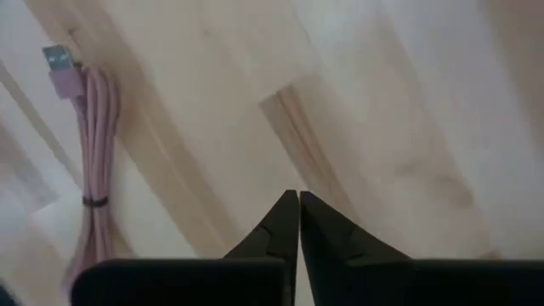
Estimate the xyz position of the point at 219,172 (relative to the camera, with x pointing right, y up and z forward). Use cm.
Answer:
(-3.6, -1.2, 18.5)

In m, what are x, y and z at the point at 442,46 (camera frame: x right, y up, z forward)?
(0.093, 0.059, 0.151)

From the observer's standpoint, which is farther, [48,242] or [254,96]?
[48,242]

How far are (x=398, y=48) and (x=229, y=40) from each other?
0.317 feet

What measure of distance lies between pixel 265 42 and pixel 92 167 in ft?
0.478

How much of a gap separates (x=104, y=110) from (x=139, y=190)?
0.197 feet

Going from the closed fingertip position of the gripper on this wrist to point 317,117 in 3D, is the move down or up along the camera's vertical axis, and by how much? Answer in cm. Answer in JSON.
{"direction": "up", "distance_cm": 4.1}

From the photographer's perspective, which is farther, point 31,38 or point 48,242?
point 48,242

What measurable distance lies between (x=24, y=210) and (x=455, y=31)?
1.048 feet

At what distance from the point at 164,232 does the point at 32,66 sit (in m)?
0.143

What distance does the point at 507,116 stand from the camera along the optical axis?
155mm

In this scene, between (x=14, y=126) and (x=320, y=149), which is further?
(x=14, y=126)

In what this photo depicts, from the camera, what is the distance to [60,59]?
16.6 cm

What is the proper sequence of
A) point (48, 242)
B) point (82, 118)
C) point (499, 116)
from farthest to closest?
point (48, 242) > point (82, 118) > point (499, 116)

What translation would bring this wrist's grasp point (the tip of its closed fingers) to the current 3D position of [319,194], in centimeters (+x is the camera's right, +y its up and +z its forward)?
(1.9, -0.7, 7.0)

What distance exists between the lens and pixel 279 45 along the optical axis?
162 mm

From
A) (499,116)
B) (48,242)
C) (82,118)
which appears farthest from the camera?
(48,242)

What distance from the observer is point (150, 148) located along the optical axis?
188 millimetres

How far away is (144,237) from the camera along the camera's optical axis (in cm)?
20.5

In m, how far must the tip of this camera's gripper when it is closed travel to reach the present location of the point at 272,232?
0.040

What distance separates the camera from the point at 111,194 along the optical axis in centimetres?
20.0

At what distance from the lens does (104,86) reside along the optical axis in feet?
0.557

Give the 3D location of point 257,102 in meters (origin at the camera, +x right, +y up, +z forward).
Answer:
(-0.010, 0.032, 0.171)

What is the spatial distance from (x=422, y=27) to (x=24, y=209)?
0.997ft

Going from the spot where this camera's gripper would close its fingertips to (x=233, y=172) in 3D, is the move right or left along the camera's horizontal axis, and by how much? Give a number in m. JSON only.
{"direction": "left", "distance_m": 0.037}

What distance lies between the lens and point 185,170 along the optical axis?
0.188 meters

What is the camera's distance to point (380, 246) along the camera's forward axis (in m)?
0.064
